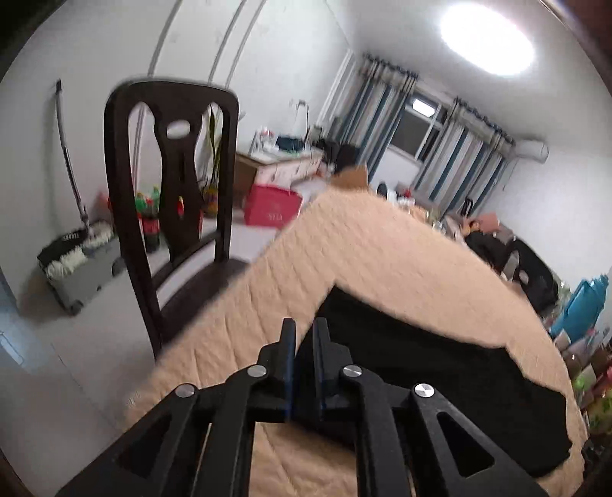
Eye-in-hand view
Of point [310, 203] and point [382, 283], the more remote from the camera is point [310, 203].
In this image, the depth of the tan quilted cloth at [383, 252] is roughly 36 cm.
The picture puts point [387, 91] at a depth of 296 cm.
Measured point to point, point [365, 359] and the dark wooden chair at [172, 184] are 44 cm apart.
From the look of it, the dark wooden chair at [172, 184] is 39 cm from the camera.
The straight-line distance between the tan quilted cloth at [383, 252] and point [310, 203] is 15 cm.
